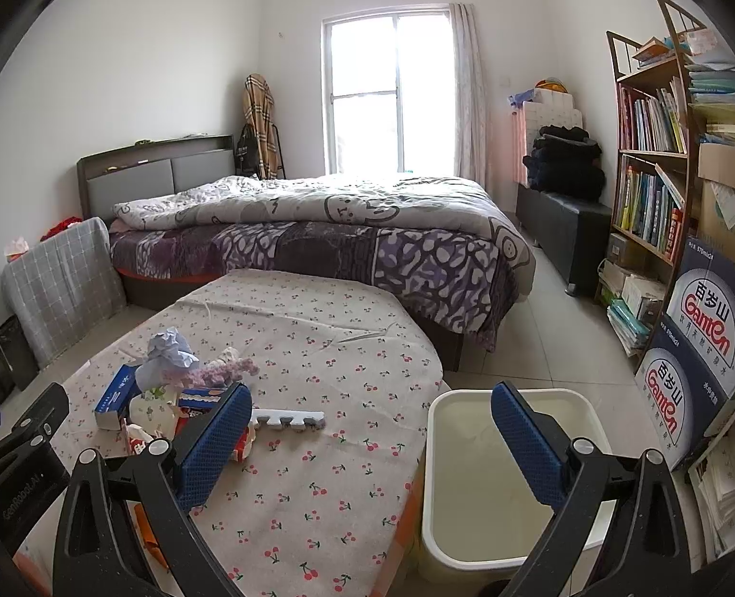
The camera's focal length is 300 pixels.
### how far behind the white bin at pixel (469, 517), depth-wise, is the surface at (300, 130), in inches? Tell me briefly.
It's 87.5 inches deeper.

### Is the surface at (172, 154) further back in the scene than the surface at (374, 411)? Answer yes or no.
yes

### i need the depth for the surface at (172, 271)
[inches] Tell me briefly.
I'd say 35.5 inches.

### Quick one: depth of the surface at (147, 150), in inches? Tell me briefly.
I'd estimate 57.2 inches.

